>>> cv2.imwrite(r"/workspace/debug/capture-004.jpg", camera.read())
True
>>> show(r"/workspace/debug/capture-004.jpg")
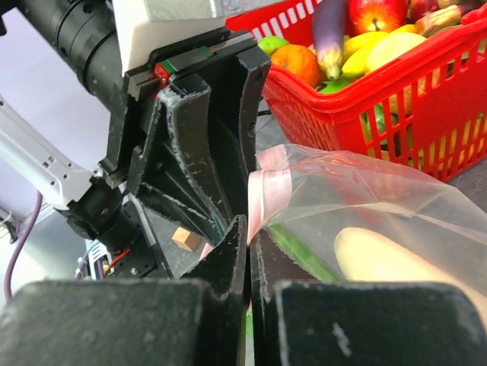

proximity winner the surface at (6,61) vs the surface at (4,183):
the surface at (6,61)
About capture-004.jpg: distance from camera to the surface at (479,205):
16 inches
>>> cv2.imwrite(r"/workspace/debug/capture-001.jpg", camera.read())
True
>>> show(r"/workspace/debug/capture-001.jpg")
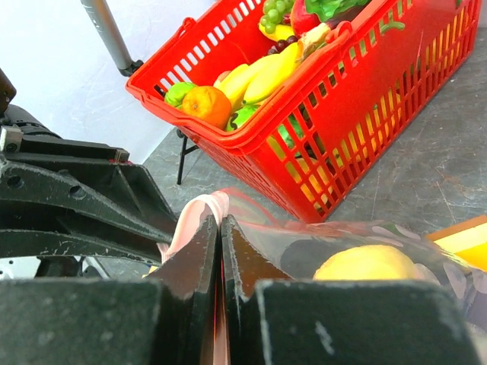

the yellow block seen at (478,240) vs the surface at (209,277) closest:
the surface at (209,277)
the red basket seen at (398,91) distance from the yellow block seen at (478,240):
8 inches
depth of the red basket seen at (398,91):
17 inches
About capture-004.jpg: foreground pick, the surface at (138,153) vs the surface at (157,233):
the surface at (138,153)
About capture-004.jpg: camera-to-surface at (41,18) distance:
7 inches
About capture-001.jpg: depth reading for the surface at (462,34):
19 inches
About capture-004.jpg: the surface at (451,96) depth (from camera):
12 inches
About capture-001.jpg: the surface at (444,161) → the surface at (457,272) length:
7 inches
